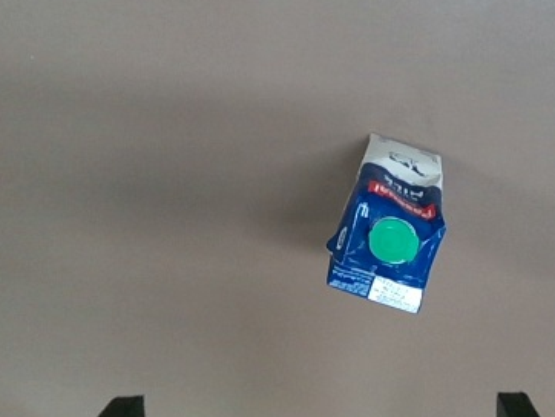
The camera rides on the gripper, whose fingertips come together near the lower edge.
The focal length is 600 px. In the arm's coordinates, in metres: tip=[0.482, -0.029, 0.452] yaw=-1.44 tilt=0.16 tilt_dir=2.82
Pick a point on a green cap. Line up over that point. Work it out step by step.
Green cap: pixel (393, 239)
Going straight down, the gripper lands at: (374, 138)
Error right in the picture ≈ 0.019 m
Error up in the picture ≈ -0.041 m
Picture right, in the arm's axes = (cos(yaw), sin(yaw)) = (cos(-1.44), sin(-1.44)) = (0.130, -0.991)
Picture up, in the arm's axes = (-sin(yaw), cos(yaw)) = (0.991, 0.130)
Move = error right × picture right + error up × picture up = 0.019 × (0.130, -0.991) + (-0.041) × (0.991, 0.130) = (-0.038, -0.024) m
New position = tip + move = (0.482, -0.029) + (-0.038, -0.024) = (0.444, -0.053) m
Length of the move = √((-0.038)² + (-0.024)²) = 0.045 m
Lined up to begin with (within 0.02 m)? 0.045 ≥ 0.02, so no
